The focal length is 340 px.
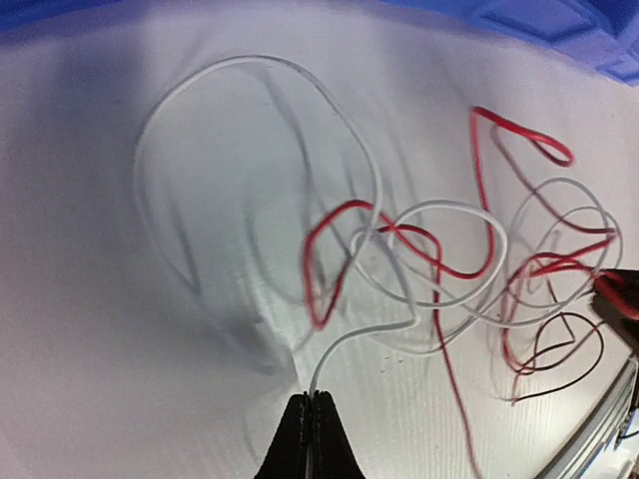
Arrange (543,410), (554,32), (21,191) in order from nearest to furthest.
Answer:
(21,191), (554,32), (543,410)

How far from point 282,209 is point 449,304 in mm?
81

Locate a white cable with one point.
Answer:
[340, 339]

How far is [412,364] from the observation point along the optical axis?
0.125 metres

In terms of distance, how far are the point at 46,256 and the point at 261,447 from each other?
0.308 feet

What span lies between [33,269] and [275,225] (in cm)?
7.6

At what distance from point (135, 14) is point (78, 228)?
0.227 feet

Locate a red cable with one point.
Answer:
(344,208)

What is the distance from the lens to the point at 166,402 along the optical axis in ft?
0.300

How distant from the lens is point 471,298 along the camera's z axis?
0.136m

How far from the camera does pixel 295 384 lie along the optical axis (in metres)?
0.107

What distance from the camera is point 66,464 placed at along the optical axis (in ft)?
0.252

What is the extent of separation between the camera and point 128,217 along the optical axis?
0.087m

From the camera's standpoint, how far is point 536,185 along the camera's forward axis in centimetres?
15.5

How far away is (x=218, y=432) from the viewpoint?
9.7 centimetres

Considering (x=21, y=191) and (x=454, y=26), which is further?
(x=454, y=26)

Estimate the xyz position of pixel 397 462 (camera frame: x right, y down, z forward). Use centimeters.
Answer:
(4.0, 10.3, 12.6)

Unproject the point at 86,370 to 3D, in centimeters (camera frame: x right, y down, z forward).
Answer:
(-6.8, 4.2, 8.2)

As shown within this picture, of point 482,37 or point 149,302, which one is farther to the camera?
point 482,37
